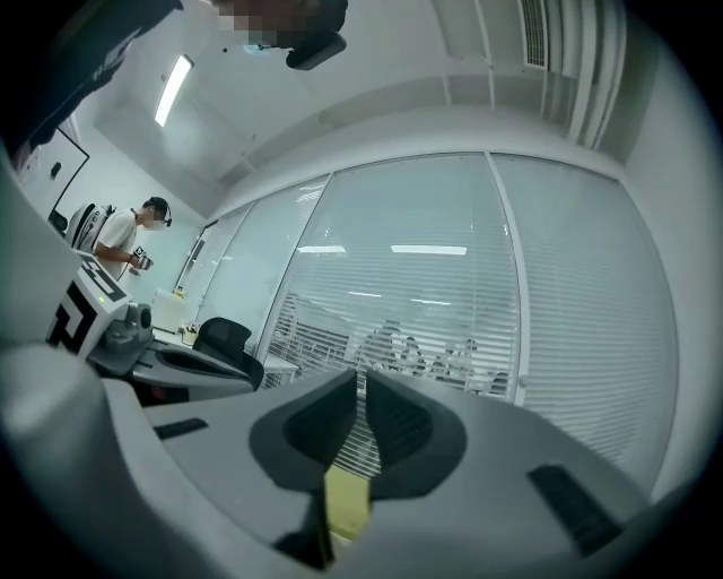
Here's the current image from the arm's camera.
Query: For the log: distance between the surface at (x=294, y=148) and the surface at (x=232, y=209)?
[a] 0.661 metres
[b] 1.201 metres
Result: [b]
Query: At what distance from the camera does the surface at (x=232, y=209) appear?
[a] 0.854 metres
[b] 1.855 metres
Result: [b]
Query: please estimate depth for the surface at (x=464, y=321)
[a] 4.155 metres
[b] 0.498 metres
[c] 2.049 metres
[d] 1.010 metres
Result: [b]
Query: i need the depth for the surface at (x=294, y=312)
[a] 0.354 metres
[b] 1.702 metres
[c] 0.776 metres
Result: [c]
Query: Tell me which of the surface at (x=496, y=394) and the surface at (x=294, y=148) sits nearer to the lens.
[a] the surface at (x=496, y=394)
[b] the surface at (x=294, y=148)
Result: [a]
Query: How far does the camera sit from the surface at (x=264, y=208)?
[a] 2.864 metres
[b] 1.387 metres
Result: [b]
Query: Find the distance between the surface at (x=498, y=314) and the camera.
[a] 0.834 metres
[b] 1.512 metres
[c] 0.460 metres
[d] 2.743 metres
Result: [c]
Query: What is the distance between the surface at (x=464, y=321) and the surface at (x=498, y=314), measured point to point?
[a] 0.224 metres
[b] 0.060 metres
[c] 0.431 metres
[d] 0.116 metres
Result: [d]
